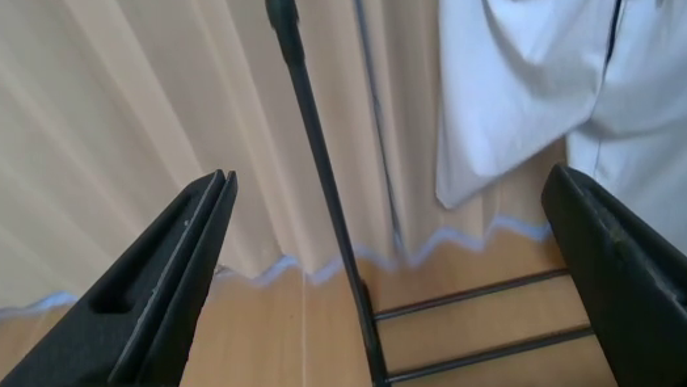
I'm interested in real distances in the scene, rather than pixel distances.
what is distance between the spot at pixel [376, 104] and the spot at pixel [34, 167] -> Approximately 713 millimetres
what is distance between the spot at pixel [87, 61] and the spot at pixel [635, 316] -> Approximately 902 millimetres
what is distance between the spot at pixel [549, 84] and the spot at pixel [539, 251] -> Approximately 624 millimetres
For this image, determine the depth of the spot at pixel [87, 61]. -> Approximately 782 millimetres
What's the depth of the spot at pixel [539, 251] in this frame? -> Approximately 1098 millimetres
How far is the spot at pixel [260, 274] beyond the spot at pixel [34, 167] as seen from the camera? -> Approximately 309 millimetres
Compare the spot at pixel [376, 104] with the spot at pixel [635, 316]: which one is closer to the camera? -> The spot at pixel [635, 316]
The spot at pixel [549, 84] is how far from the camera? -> Approximately 599 millimetres
